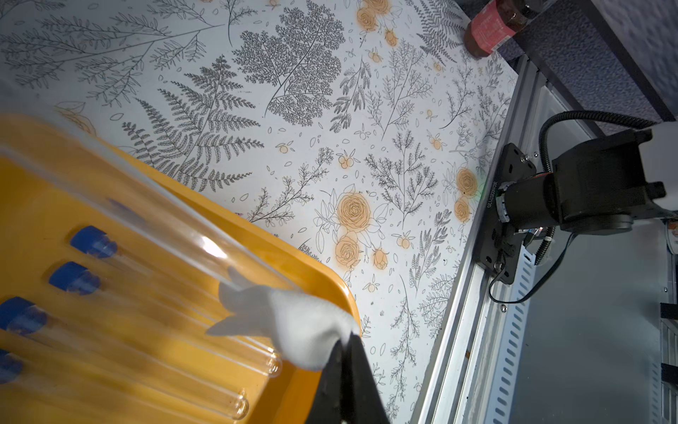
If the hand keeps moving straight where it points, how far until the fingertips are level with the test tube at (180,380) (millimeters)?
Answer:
38 mm forward.
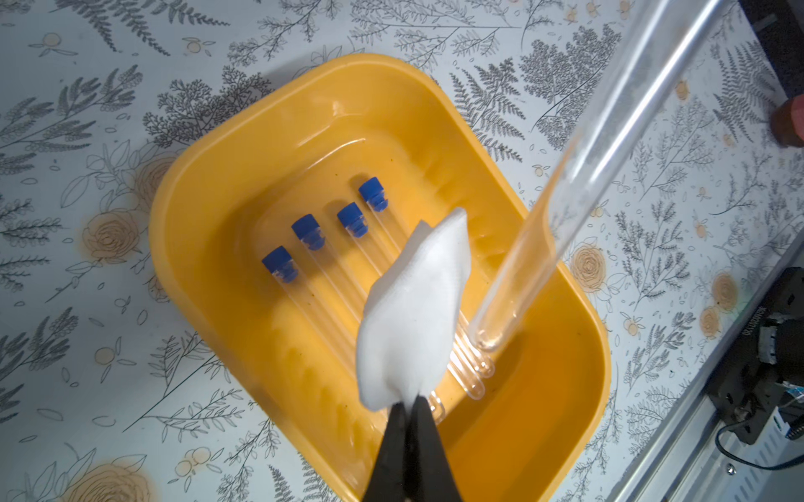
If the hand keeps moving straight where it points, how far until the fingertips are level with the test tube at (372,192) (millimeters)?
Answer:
127 mm forward.
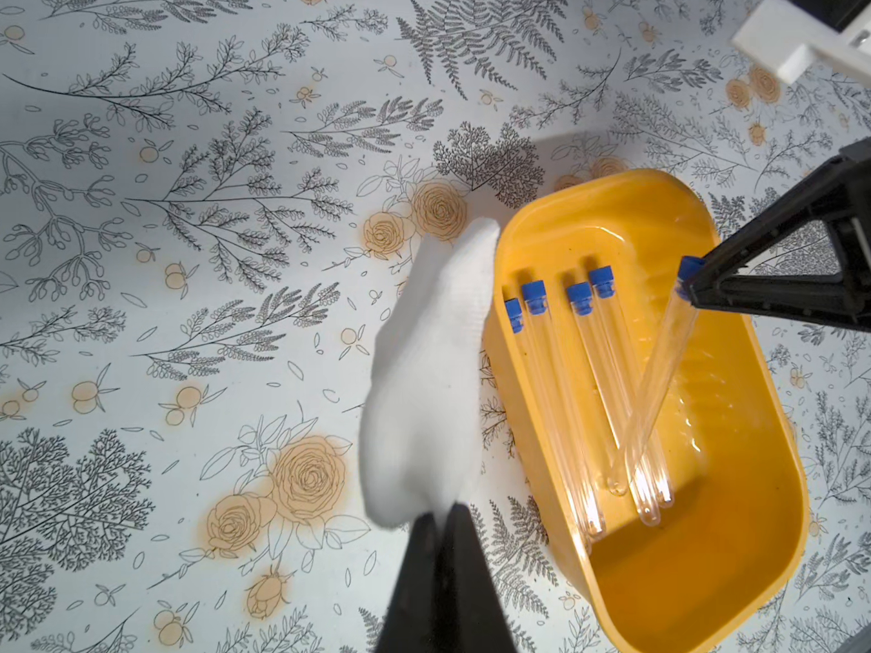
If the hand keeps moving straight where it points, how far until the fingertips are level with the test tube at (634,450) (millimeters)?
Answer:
156 mm forward.
